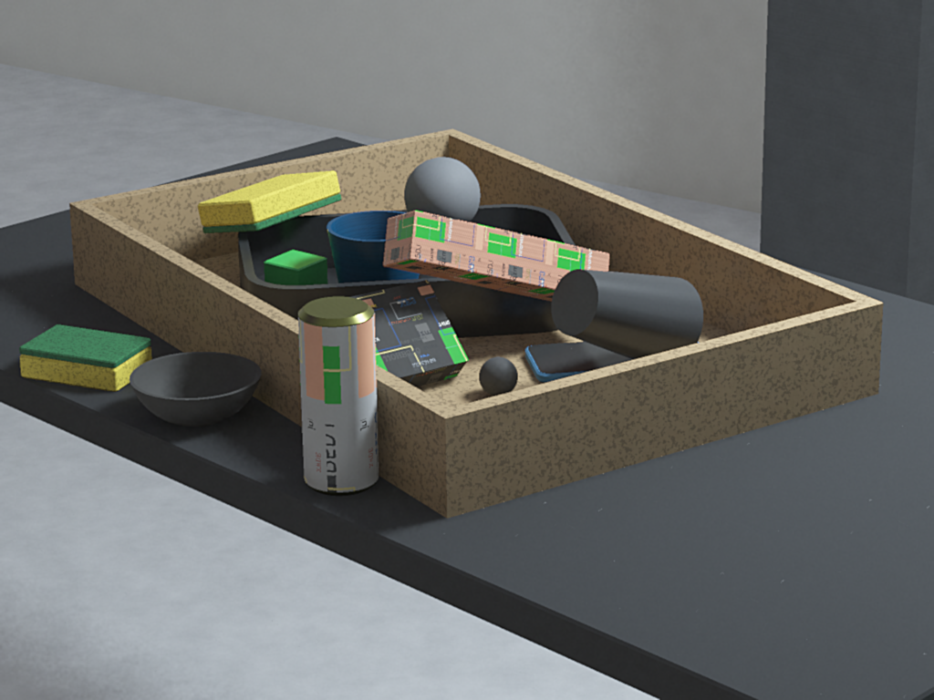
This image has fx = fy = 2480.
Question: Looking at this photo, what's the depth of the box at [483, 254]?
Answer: 195cm

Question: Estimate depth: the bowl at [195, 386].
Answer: 193cm

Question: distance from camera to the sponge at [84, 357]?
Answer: 194cm

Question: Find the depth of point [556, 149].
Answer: 496cm

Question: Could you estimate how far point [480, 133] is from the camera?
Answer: 507cm

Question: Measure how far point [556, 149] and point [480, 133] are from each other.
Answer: 19cm

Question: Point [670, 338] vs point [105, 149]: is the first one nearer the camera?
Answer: yes

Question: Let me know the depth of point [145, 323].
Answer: 208cm

